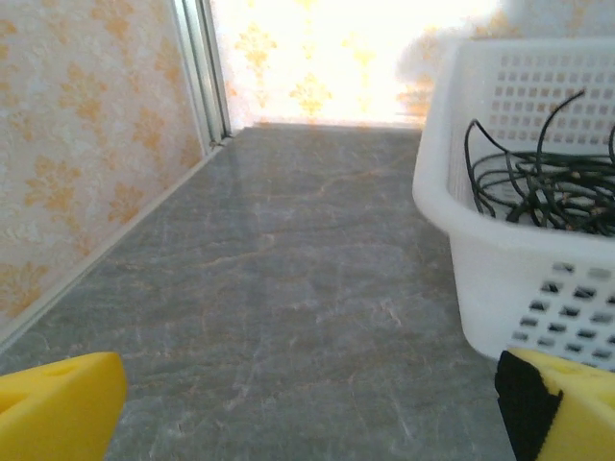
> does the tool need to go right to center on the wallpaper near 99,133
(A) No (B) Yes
(A) No
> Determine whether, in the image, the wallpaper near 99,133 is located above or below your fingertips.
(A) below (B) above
(B) above
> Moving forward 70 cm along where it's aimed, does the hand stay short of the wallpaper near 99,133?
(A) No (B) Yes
(A) No
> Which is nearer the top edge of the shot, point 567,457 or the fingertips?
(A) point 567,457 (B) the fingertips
(B) the fingertips
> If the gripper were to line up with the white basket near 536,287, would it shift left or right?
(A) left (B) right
(B) right
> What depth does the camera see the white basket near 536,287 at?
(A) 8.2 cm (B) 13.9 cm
(B) 13.9 cm
